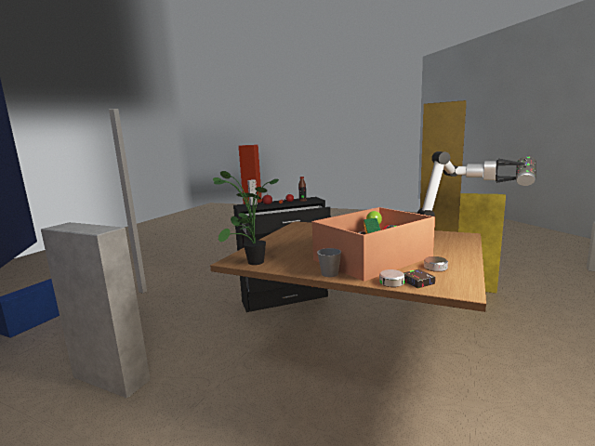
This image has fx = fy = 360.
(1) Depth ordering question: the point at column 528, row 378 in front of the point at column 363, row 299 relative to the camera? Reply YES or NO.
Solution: YES
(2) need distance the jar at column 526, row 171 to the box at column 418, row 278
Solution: ~0.84 metres
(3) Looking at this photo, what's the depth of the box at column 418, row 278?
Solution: ~1.21 metres
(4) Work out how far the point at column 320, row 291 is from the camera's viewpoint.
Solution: ~2.79 metres
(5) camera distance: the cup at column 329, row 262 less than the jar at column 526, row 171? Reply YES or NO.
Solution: YES
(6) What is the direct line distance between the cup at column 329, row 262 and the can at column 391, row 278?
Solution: ~0.23 metres
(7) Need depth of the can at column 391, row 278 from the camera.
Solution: ~1.20 metres
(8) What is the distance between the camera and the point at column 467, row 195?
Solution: ~2.68 metres
